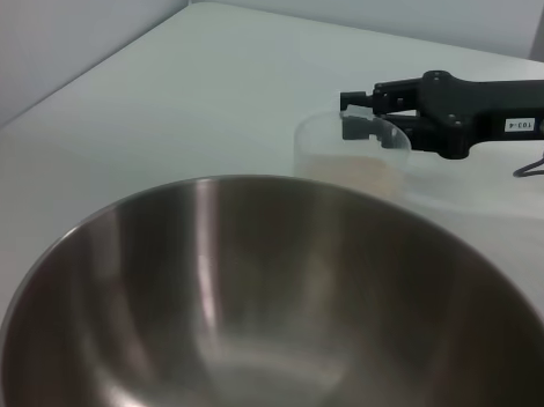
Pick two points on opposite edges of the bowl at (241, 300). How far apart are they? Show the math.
Physical span: about 22.2 cm
Edge pixels: (14, 298), (524, 298)
Span in pixels = 524 - 14 = 510 px
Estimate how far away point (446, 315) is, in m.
0.35
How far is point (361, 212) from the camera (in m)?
0.38
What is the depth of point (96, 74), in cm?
69.0
